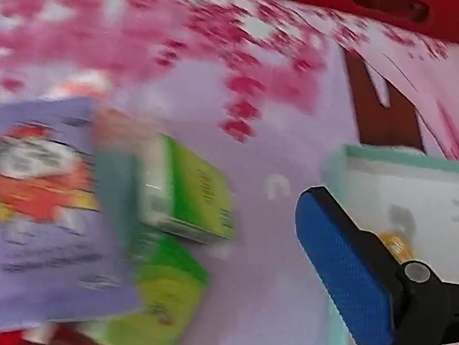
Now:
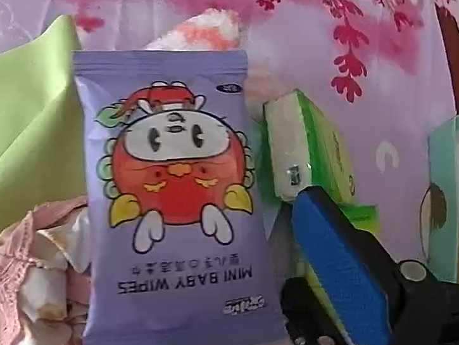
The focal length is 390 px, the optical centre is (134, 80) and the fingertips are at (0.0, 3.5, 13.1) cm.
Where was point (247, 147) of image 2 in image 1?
[91, 165]
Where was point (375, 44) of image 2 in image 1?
[270, 90]
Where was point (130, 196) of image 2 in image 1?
[4, 204]
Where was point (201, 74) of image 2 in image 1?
[58, 114]
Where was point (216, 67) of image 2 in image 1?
[71, 109]
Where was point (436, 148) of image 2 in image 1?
[329, 176]
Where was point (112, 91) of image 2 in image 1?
out of view
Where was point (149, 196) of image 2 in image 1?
[18, 203]
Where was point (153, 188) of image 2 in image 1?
[21, 197]
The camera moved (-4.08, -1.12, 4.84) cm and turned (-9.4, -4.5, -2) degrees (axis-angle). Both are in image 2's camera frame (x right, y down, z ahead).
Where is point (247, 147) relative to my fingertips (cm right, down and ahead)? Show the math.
In image 1: (91, 165)
Lens distortion: small
Corrected for the turn = (91, 165) rotated by (9.4, 4.5, 2) degrees = (121, 98)
Shift in x = 121 - 247 = -126 px
Pixels from centre = 121 - 134 = -13 px
Depth = (focal length · move right - pixels from centre · move ahead) / shift = (390 · (-4.08) - (-13) · 4.84) / (-126) = (-1591.2 - (-62.92)) / (-126) = -1528.28 / (-126) = 12.1 cm
Right of the camera = (x - centre x) · depth / focal length = (247 - 134) · 12.1 / 390 = 3.5 cm
Down from the camera = (y - centre y) · depth / focal length = (147 - 80) · 12.1 / 390 = 2.1 cm
From the fingertips = (right, down, depth) - fingertips = (3.5, 2.1, 12.1) - (0.0, 3.5, 13.1) = (3.5, -1.4, -1.0) cm
Between the fingers? maybe
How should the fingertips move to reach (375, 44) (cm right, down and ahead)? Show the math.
In image 1: (270, 90)
Lens distortion: too large to triangulate
Depth ≈ 24.4 cm
Right of the camera ≈ 17.5 cm
Down from the camera ≈ -2.6 cm
From the fingertips = (right, down, depth) - fingertips = (17.5, -2.6, 24.4) - (0.0, 3.5, 13.1) = (17.5, -6.1, 11.3) cm
Between the fingers? no
